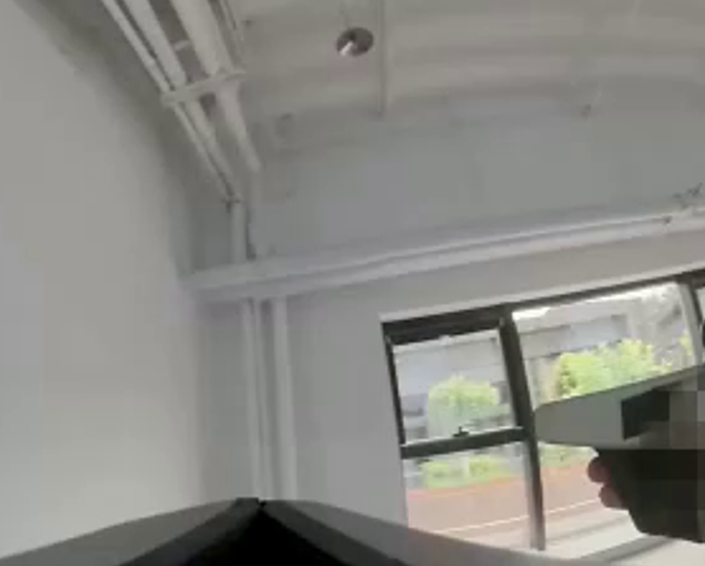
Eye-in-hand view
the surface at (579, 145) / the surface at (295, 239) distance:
2.15 metres
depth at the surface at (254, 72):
2.19 metres
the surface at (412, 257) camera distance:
2.15 metres
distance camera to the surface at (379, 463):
2.12 metres
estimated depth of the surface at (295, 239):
2.39 metres
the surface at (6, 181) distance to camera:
0.78 metres
